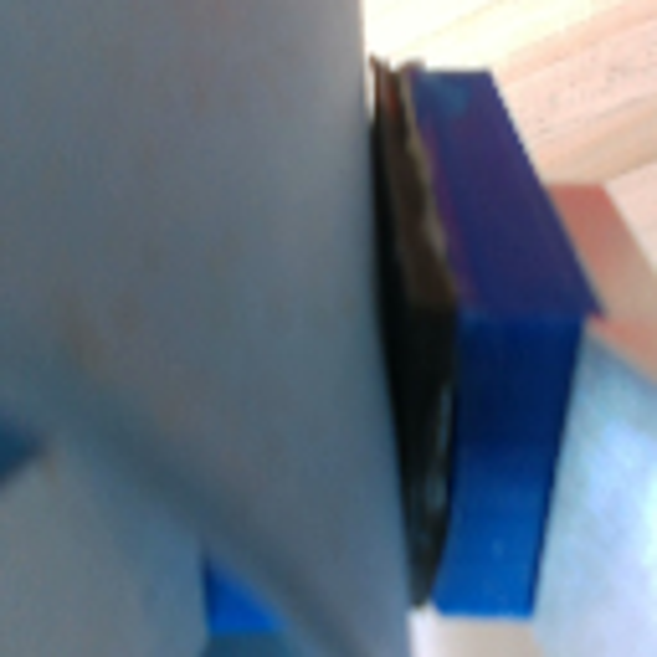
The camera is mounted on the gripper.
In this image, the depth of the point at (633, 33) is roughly 34.3cm.
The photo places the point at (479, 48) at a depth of 34.1cm.
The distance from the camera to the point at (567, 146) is 37.5cm.
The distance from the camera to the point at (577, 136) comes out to 37.2cm.
